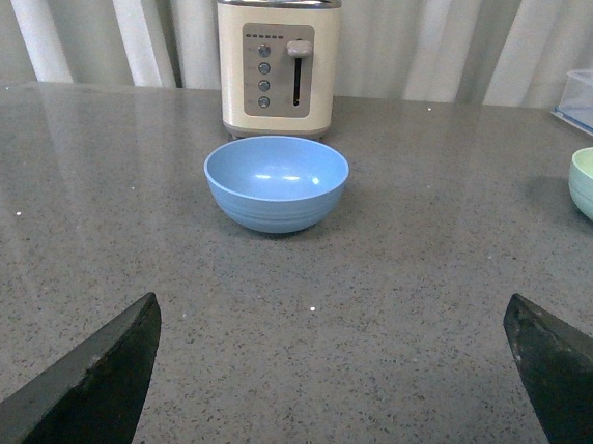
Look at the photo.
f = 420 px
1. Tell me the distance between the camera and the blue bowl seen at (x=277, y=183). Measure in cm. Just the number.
45.3
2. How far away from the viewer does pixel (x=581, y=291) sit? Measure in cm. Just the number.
34.5
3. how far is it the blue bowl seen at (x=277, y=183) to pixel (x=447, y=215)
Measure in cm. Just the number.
18.4
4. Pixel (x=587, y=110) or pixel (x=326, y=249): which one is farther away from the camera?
pixel (x=587, y=110)
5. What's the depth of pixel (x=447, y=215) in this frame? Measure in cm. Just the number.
43.7
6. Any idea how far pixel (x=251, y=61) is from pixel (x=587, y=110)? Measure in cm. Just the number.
55.5
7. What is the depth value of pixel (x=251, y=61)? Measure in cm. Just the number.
50.9
